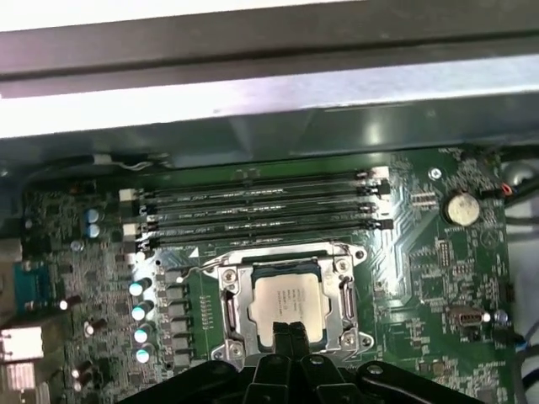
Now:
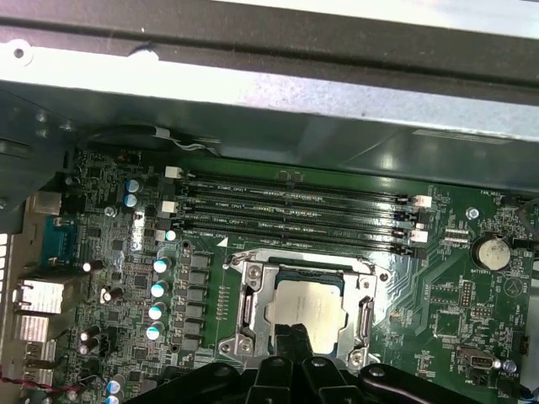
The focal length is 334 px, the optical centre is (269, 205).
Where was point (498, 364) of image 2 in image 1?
[487, 318]
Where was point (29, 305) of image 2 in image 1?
[11, 354]
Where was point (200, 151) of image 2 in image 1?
[152, 168]
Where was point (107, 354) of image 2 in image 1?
[102, 386]
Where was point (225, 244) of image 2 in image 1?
[196, 254]
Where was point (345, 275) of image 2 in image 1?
[320, 260]
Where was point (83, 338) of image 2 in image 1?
[75, 375]
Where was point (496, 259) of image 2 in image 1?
[466, 214]
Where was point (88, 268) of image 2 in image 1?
[65, 306]
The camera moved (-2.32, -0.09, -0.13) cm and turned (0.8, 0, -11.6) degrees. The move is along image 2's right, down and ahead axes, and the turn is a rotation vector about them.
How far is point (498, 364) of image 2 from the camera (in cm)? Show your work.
Same point in image 1: (487, 318)
Lens distortion: small
Without the rotation = (487, 318) rotated by (-0.8, 0, 11.6) degrees = (460, 365)
Parallax in x = 460 - 498 = -38 px
Pixels from centre = 460 - 269 = 191 px
Depth = (focal length * move right - pixels from centre * move ahead) / parallax = (334 * (-2.32) - 191 * (-0.13)) / (-38) = (-774.88 - (-24.83)) / (-38) = -750.05 / (-38) = 19.7 cm
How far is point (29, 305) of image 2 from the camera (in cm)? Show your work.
Same point in image 1: (11, 354)
Lens distortion: small
Without the rotation = (11, 354) rotated by (-0.8, 0, 11.6) degrees = (-16, 304)
Parallax in x = -16 - 29 = -45 px
Pixels from centre = -16 - 269 = -285 px
Depth = (focal length * move right - pixels from centre * move ahead) / parallax = (334 * (-2.32) - (-285) * (-0.13)) / (-45) = (-774.88 - 37.05) / (-45) = -811.93 / (-45) = 18.0 cm
